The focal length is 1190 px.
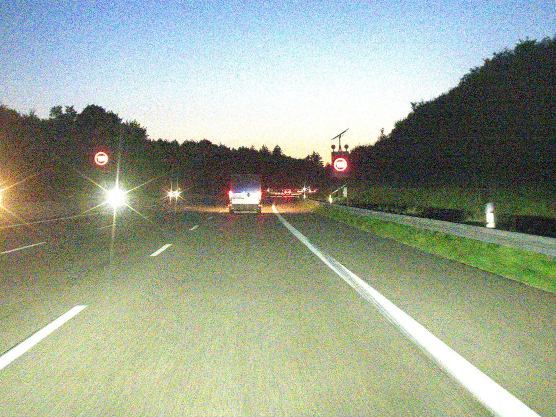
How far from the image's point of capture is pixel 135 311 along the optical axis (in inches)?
579

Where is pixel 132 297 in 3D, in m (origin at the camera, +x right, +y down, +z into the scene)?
(-1.99, 1.21, 16.29)

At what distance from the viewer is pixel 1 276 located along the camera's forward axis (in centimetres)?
1962

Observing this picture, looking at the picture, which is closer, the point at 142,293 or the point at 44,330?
the point at 44,330

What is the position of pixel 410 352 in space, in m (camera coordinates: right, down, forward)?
(1.25, 1.34, 11.24)

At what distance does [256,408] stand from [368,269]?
14.6 metres

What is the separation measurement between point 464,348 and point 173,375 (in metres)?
3.24

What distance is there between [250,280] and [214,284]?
38.1 inches

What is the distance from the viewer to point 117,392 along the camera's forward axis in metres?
8.84

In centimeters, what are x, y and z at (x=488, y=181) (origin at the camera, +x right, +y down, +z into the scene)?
(948, -122, 5392)

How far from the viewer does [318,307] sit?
607 inches

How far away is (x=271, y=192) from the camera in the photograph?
7269 centimetres

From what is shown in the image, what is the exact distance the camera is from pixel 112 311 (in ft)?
47.8

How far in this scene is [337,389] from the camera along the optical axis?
358 inches

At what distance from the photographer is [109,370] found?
9.85m

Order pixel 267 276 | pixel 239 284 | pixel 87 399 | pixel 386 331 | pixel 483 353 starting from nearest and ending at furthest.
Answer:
pixel 87 399
pixel 483 353
pixel 386 331
pixel 239 284
pixel 267 276

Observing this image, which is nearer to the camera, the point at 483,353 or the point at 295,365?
the point at 295,365

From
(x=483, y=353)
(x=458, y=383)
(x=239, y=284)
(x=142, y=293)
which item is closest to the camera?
(x=458, y=383)

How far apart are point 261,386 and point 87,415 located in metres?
1.68

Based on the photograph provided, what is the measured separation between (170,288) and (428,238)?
1620 cm

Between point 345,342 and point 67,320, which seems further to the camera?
point 67,320

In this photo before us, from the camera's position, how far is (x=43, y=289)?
1744cm

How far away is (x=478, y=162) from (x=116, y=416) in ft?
194
